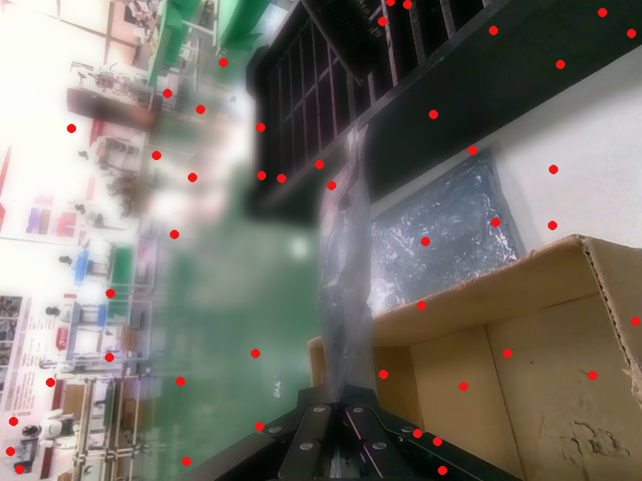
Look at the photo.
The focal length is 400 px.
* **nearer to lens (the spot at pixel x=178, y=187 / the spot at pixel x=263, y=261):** The spot at pixel x=263, y=261.
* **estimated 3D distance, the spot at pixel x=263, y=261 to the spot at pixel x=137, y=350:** 4.15 m.
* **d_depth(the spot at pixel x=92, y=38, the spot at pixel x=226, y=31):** 5.33 m.
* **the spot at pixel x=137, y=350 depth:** 6.09 m.
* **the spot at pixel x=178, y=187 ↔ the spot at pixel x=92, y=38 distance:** 3.64 m.
